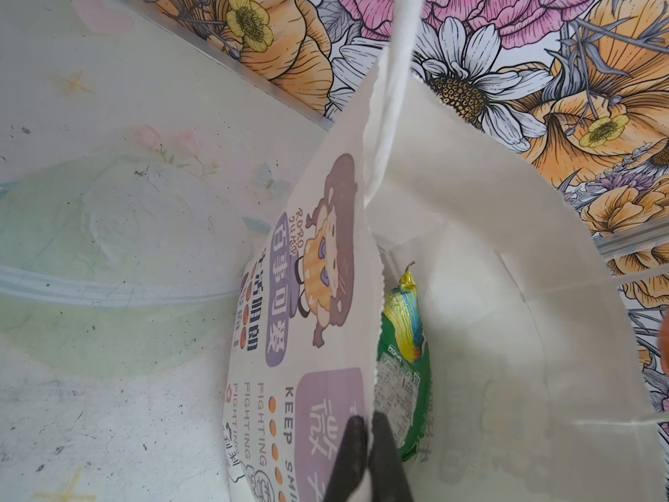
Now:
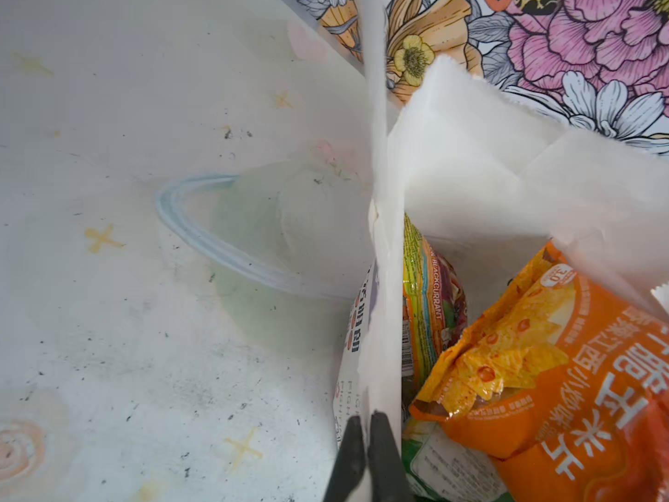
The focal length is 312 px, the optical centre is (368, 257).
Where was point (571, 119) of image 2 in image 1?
[423, 65]
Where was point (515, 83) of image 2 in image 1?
[359, 34]
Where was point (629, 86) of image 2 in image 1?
[464, 22]
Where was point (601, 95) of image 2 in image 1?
[442, 35]
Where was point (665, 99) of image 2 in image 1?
[499, 30]
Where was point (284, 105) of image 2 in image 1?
[78, 91]
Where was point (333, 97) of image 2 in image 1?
[151, 74]
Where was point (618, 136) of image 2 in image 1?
[470, 76]
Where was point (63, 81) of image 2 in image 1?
out of view
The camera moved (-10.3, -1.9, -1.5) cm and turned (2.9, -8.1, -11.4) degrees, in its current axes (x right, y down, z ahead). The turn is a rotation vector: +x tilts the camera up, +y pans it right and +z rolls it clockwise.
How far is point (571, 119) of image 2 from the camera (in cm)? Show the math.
In image 1: (423, 65)
Lens distortion: small, but non-square pixels can throw off triangulation
Depth ≈ 43.2 cm
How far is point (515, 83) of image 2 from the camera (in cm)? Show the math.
In image 1: (359, 34)
Lens distortion: small, but non-square pixels can throw off triangulation
Depth ≈ 41.9 cm
